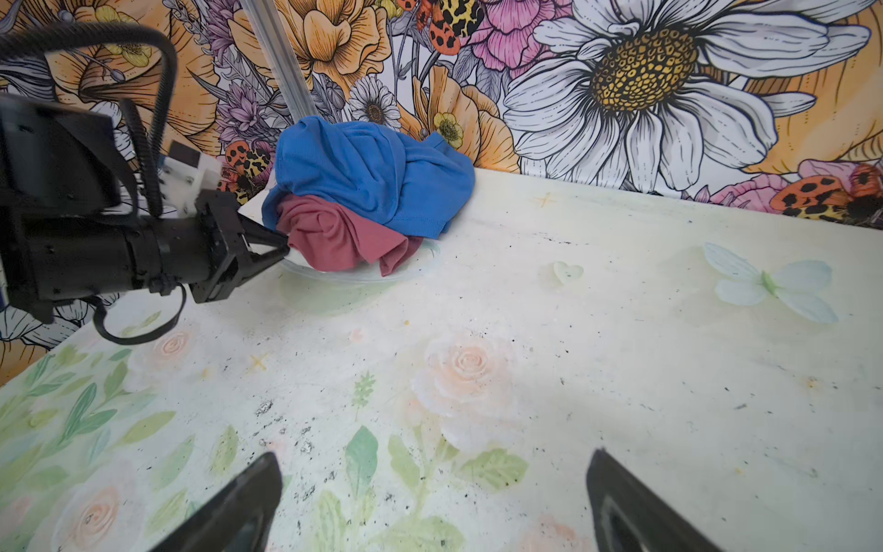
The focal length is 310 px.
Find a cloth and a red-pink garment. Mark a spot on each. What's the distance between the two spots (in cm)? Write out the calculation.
Cloth: at (403, 181), depth ≈ 42.7 cm
Red-pink garment: at (335, 238), depth ≈ 40.1 cm
Gap across the image ≈ 11.5 cm
Depth gap = 42.7 − 40.1 = 2.6 cm
Total distance = √(gap across the image² + depth gap²) = √(11.5² + 2.6²) = 11.8 cm
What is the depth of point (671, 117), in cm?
37.7
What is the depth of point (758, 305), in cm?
29.8
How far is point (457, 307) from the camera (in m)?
0.357
